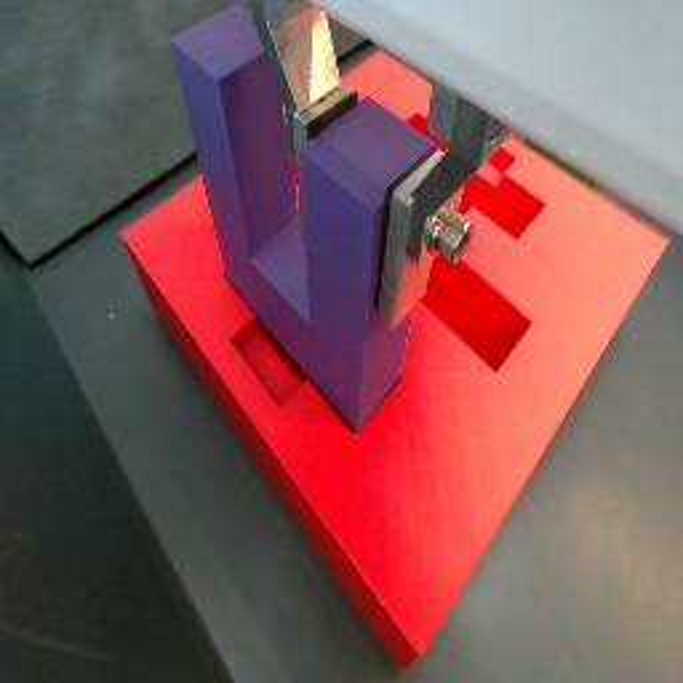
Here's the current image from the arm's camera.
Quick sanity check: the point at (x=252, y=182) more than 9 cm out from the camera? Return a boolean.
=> true
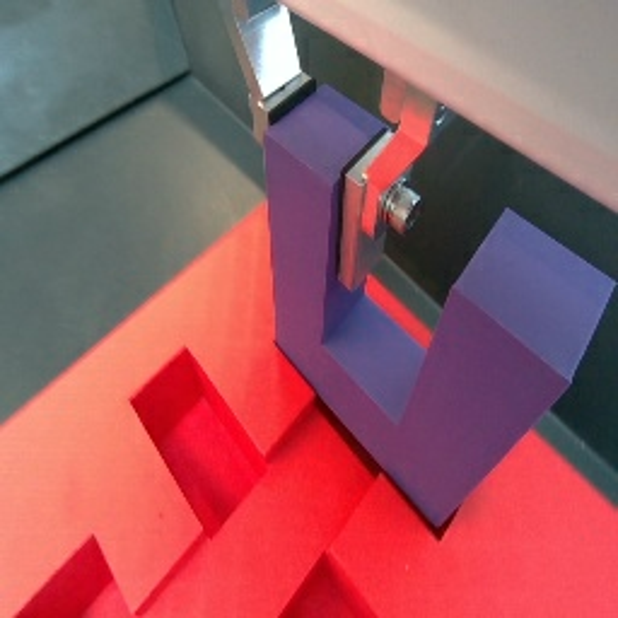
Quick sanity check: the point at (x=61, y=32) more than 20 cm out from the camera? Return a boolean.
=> true
